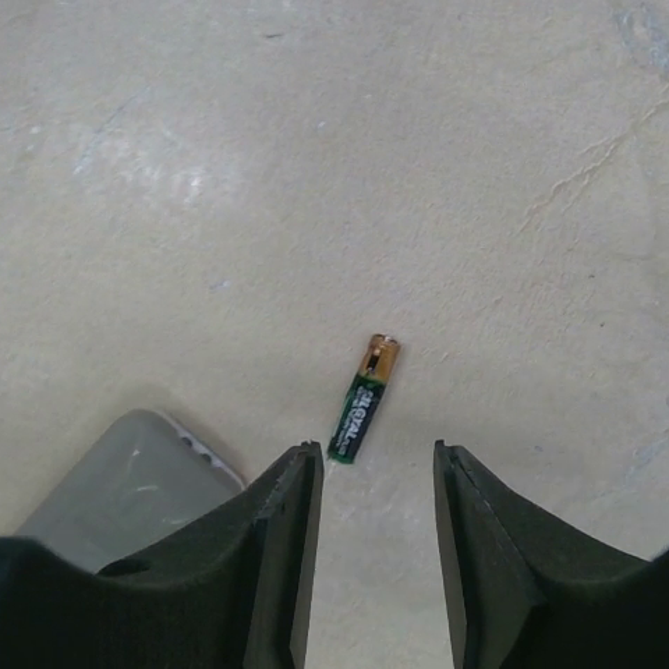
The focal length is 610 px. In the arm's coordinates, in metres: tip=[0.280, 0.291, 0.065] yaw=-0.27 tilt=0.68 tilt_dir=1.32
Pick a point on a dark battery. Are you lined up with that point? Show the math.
Dark battery: pixel (372, 377)
Going straight down, the gripper lands at: (381, 407)
Offset right in the picture ≈ -0.003 m
Offset up in the picture ≈ 0.010 m
Picture right, in the arm's axes = (cos(yaw), sin(yaw)) = (cos(-0.27), sin(-0.27)) = (0.964, -0.267)
Picture up, in the arm's axes = (-sin(yaw), cos(yaw)) = (0.267, 0.964)
Move = offset right * picture right + offset up * picture up = -0.003 * (0.964, -0.267) + 0.010 * (0.267, 0.964) = (0.000, 0.010) m
Target = tip + move = (0.280, 0.291) + (0.000, 0.010) = (0.280, 0.301) m
Distance to move = sqrt(0.000^2 + 0.010^2) = 0.010 m
Lined up (within 0.02 m)? 0.010 < 0.02, so yes
